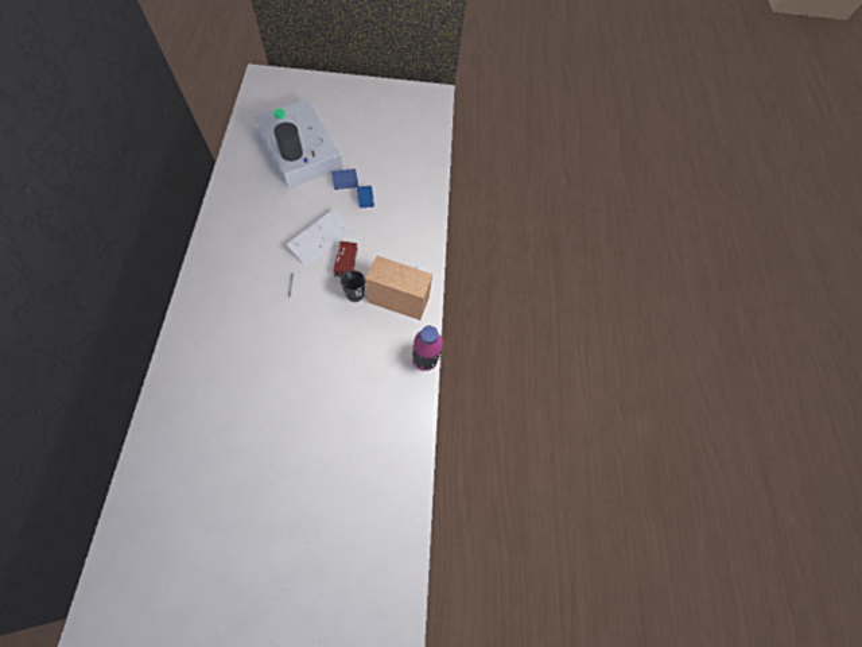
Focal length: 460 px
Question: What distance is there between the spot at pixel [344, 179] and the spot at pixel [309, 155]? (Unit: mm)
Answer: 90

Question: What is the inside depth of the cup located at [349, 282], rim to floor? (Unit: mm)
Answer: 55

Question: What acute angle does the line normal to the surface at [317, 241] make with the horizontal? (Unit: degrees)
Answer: 63

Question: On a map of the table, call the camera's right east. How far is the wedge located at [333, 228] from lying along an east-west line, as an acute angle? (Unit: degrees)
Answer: 47

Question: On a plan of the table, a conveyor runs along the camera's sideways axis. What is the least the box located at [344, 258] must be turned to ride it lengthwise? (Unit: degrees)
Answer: 84

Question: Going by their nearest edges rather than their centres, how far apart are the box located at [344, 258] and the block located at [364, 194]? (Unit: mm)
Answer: 105

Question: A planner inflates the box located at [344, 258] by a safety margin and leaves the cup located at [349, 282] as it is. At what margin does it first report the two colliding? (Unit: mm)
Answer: 16

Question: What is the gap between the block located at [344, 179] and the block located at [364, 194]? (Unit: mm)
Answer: 26

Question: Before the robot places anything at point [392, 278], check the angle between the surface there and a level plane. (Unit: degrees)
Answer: 1

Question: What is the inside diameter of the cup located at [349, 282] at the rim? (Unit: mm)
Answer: 41

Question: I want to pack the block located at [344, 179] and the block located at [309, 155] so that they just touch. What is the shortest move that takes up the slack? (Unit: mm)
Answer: 13

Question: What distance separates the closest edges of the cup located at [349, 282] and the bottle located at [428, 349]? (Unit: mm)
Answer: 145

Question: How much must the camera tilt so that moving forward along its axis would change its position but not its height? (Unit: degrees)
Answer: 65

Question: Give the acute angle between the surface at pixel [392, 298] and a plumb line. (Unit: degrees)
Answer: 0

